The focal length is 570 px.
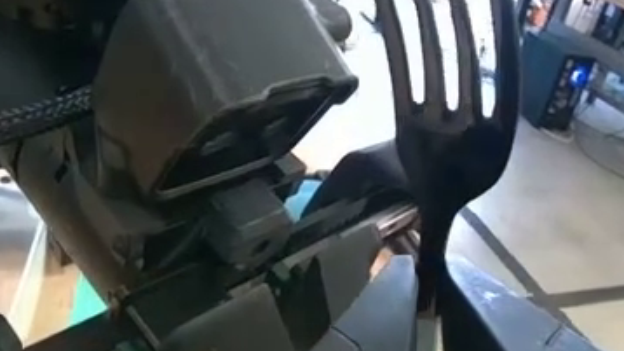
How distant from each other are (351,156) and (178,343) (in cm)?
9.2

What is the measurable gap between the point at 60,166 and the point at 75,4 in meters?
0.046

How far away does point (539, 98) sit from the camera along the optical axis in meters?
3.367

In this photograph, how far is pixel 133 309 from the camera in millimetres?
145

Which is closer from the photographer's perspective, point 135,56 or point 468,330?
point 468,330

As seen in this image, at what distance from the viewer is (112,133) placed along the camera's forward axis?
0.149 m

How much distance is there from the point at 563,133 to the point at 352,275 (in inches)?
142.66

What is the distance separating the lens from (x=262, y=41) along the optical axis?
5.26 inches

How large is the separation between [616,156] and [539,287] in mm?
1584

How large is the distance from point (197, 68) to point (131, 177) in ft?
0.139

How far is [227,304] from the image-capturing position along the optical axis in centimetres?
13.8

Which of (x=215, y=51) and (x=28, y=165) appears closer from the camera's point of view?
(x=215, y=51)

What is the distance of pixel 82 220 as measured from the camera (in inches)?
6.56

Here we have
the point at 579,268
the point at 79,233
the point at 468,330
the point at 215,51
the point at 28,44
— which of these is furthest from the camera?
the point at 579,268

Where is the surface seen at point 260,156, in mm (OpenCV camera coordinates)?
(-14, -5, 163)

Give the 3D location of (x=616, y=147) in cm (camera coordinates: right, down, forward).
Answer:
(184.2, -17.2, 323.8)

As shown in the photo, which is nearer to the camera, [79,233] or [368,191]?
[79,233]

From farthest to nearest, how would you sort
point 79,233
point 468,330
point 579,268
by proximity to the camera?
point 579,268, point 79,233, point 468,330

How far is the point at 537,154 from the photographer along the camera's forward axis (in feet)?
9.989

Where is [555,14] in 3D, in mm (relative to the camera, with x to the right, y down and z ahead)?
(1600, -1058, 3579)

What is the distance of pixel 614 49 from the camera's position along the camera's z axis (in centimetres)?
312.0

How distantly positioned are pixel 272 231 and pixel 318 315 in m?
0.027

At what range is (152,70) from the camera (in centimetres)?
13.0
